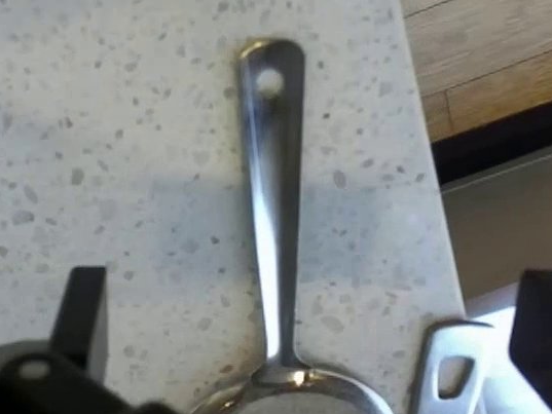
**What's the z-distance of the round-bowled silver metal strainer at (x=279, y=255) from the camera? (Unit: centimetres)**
20.9 cm

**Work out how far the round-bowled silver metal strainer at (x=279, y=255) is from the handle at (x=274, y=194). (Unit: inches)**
0.7 in

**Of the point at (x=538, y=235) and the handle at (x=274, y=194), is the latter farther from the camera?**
No

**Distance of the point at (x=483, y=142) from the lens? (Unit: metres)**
1.307 m

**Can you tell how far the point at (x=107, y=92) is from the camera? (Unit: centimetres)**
18.2 cm

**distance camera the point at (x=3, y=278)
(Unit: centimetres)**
19.9 cm

